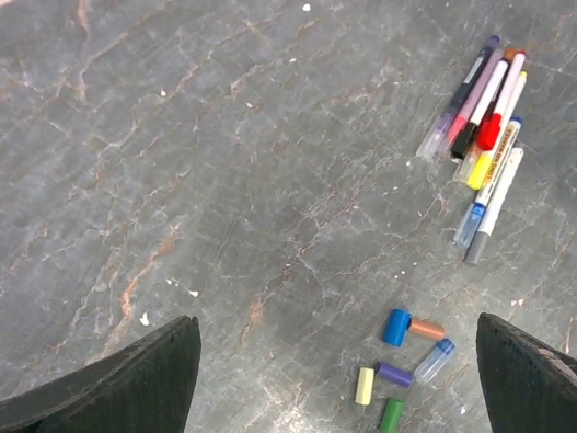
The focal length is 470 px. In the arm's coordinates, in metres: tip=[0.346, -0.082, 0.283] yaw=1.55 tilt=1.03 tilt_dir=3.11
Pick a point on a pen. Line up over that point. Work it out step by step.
Pen: pixel (433, 139)
Going straight down, the gripper lands at: (334, 330)
Gap right in the image ≈ 0.091 m
Gap up in the image ≈ 0.171 m
Image right, in the arm's axes = (cos(yaw), sin(yaw)) = (cos(1.55), sin(1.55)) = (0.021, 1.000)
Image up, in the arm's axes = (-sin(yaw), cos(yaw)) = (-1.000, 0.021)
Move = gap right × image right + gap up × image up = 0.091 × (0.021, 1.000) + 0.171 × (-1.000, 0.021) = (-0.169, 0.095) m
Target = tip + move = (0.346, -0.082) + (-0.169, 0.095) = (0.177, 0.013) m
Distance to move = √((-0.169)² + 0.095²) = 0.194 m
Lined up before moving (within 0.02 m)? 0.194 ≥ 0.02, so no
